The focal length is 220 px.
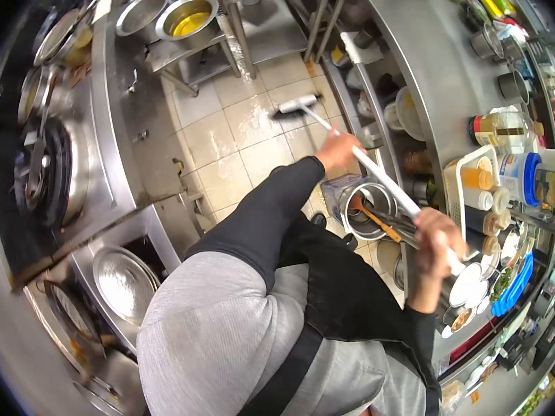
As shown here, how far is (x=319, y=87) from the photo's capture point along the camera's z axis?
121.9 centimetres

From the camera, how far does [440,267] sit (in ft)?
0.703

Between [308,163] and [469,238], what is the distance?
51.7 centimetres

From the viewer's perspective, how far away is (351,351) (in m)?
0.173

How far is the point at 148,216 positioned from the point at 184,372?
0.630 m

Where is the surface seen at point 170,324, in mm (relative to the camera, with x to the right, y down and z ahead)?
(-73, 78, 116)

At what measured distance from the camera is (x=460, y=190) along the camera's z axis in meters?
0.397

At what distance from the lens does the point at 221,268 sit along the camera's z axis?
17.3cm

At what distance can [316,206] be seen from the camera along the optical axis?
1.380 metres

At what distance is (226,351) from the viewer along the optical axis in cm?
11.3

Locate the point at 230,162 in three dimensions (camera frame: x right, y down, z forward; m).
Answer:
(-0.307, -0.294, 1.341)

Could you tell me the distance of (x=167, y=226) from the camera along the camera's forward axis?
0.644m

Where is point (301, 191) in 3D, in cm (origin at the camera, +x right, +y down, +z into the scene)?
(4.6, -3.2, 40.2)

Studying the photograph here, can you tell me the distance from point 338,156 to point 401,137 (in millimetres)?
460

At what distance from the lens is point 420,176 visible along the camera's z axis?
0.909 metres
